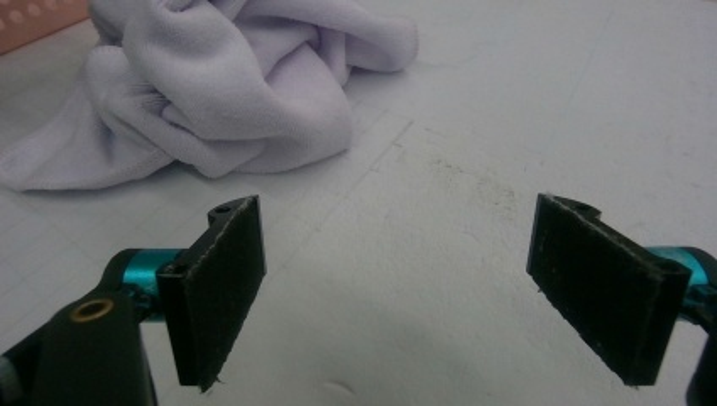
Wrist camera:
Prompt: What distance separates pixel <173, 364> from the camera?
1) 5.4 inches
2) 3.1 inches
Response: 1)

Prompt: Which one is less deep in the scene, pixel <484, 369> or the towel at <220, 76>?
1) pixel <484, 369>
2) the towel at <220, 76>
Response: 1)

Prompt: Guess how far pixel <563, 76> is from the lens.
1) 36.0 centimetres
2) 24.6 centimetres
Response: 2)

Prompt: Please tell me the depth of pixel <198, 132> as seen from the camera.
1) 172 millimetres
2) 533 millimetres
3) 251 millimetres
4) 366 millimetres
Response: 1)

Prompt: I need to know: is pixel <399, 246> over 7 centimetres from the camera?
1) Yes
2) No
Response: 1)

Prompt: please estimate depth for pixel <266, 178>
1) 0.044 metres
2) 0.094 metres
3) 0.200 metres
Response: 3)

